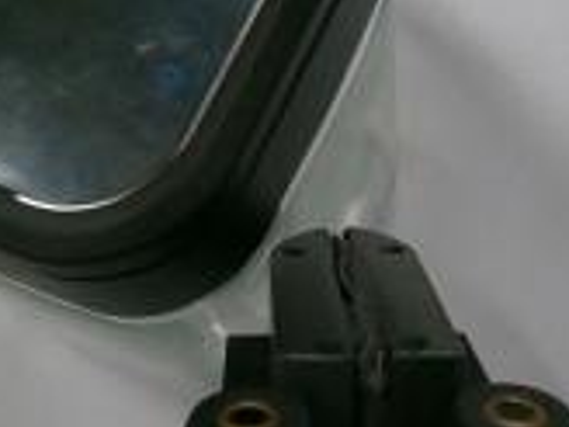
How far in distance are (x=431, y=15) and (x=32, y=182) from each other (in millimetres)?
131

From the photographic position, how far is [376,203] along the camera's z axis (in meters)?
0.167

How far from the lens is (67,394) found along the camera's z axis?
159 millimetres

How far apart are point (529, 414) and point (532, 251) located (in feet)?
0.303

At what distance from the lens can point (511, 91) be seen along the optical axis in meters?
0.174

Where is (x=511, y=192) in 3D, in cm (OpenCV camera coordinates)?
(4.9, -0.4, 16.3)

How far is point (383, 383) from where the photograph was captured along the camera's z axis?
7.4 centimetres

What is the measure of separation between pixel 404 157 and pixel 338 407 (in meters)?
0.102

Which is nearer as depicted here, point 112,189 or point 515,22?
point 112,189

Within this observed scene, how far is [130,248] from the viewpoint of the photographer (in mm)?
78

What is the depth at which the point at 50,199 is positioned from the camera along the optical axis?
0.079m

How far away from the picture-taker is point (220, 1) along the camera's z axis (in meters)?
0.086

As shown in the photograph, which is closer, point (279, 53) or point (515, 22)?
point (279, 53)

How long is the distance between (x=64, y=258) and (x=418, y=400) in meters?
0.039

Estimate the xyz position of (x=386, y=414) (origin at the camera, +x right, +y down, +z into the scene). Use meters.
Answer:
(0.010, 0.020, 0.074)

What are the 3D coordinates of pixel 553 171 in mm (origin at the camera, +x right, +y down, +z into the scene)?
(58, -9, 164)

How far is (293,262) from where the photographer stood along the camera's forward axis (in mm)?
98

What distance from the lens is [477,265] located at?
0.517 feet

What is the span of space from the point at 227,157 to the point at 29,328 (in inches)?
4.13

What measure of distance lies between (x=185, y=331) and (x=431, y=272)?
0.176 feet

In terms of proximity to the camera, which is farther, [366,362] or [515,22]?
[515,22]
